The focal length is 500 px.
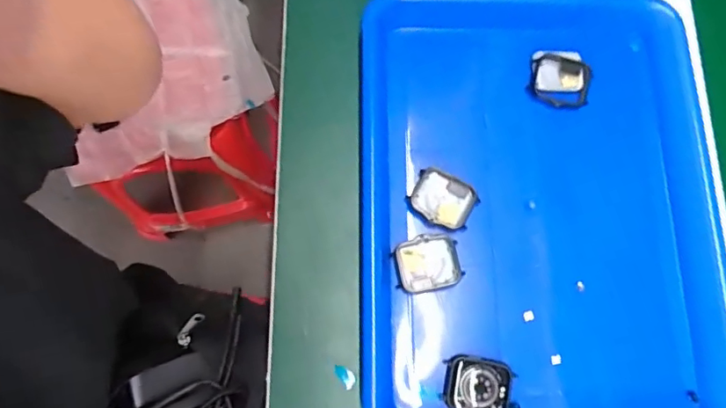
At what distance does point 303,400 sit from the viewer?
34.7cm

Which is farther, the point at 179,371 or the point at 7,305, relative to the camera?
the point at 179,371

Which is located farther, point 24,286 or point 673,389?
point 673,389

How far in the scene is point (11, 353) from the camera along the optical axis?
0.938 feet

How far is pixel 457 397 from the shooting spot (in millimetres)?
336

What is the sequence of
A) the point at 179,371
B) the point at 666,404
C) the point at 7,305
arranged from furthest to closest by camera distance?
the point at 179,371 → the point at 666,404 → the point at 7,305

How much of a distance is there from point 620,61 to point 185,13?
2.016 ft

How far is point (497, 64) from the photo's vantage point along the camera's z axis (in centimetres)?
39.8

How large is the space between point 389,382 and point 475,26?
0.28 m

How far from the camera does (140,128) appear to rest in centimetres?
70.7

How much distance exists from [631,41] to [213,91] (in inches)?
21.59

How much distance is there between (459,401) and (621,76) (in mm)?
269

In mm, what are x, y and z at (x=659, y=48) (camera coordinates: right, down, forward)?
(223, -117, 380)

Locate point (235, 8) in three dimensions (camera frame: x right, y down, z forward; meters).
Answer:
(-0.184, -0.284, 0.732)

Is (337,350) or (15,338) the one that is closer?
(15,338)

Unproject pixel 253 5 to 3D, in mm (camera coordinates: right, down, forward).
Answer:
(-260, -471, 1201)

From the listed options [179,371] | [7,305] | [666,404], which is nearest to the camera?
[7,305]

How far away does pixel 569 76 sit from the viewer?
1.298 ft

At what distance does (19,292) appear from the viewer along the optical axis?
11.46 inches

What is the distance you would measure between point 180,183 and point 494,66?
0.78 m

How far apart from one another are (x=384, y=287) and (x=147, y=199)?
817 mm

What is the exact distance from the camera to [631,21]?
0.38 m

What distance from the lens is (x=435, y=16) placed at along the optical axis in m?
0.39
